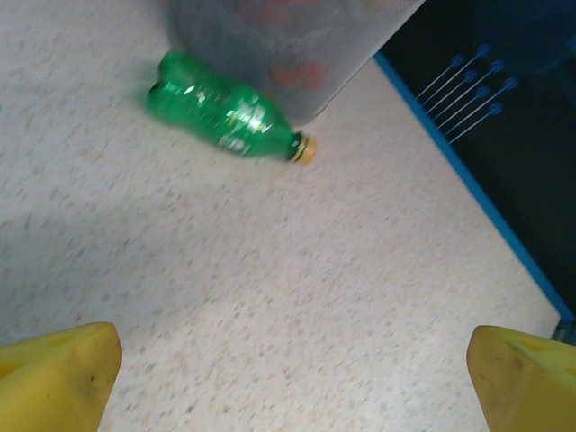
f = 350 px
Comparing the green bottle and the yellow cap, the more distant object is the yellow cap.
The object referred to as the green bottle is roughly 0.156 m long.
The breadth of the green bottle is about 0.060 m.
